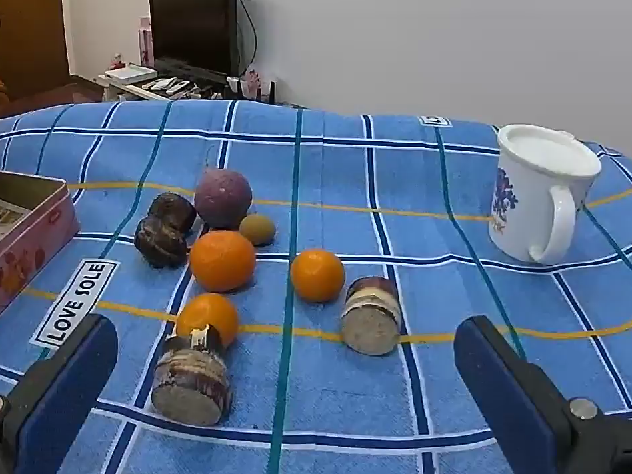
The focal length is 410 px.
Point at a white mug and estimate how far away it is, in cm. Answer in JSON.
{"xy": [547, 173], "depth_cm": 26.5}
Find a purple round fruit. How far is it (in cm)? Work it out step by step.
Pixel: (221, 197)
Opposite edges: (197, 186), (247, 210)
Size in pixels = √((247 − 197)² + (210 − 186)²) = 55 px
Physical size ≈ 4.7 cm
Depth = focal length × physical size / size in pixels = 410 × 4.7 / 55 = 35.0 cm
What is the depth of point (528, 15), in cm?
96.6
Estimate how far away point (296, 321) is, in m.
0.260
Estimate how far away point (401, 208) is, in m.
0.387
